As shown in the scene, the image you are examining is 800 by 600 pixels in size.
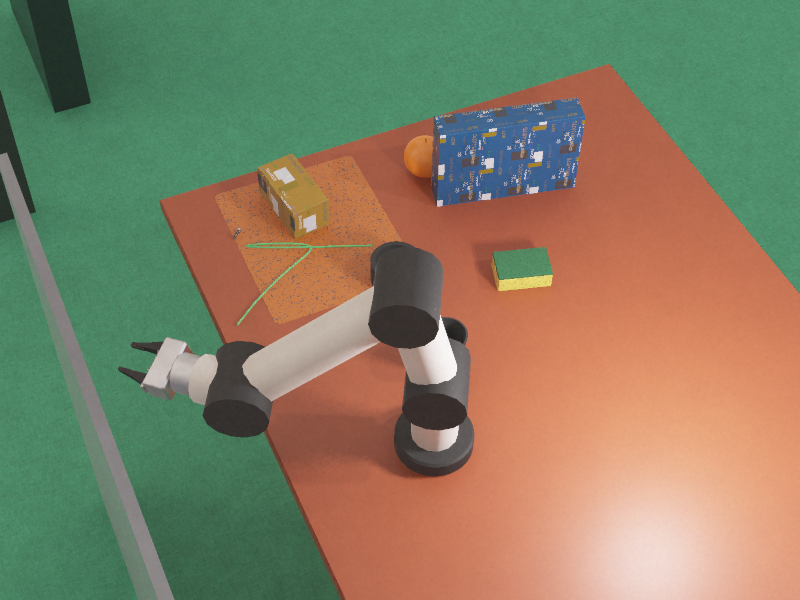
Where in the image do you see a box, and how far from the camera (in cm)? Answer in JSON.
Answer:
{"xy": [506, 151], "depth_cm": 246.3}

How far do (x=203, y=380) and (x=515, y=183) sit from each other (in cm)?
81.9

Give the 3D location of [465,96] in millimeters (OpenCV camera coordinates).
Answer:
(201, -623, 4092)

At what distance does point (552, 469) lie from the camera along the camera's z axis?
2.172m

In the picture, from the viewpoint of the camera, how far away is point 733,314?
2.382 m

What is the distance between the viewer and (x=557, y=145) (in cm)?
247.8

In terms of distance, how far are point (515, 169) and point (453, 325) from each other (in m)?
0.399

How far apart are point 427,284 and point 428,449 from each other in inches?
14.73

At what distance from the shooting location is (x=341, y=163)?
8.570 ft

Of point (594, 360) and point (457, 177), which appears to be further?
point (457, 177)

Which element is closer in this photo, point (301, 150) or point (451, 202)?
point (451, 202)

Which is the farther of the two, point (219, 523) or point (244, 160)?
point (244, 160)

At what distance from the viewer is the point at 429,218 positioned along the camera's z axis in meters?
2.522

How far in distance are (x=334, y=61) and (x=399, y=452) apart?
2.267m

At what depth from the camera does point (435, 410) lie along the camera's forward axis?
2033 millimetres

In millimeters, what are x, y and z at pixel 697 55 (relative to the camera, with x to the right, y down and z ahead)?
(941, -773, 4225)

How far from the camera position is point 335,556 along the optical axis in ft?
6.783

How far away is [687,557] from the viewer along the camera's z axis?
2.073 meters
